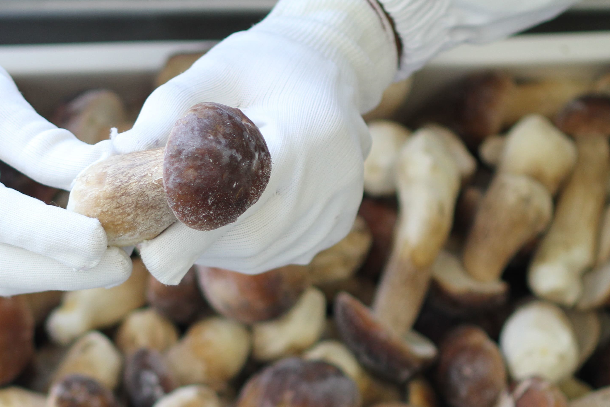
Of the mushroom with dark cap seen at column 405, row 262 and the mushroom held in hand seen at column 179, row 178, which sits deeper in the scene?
The mushroom with dark cap lies farther out.

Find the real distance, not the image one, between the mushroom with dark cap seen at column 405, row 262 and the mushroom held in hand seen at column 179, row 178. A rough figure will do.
It's about 28 centimetres.

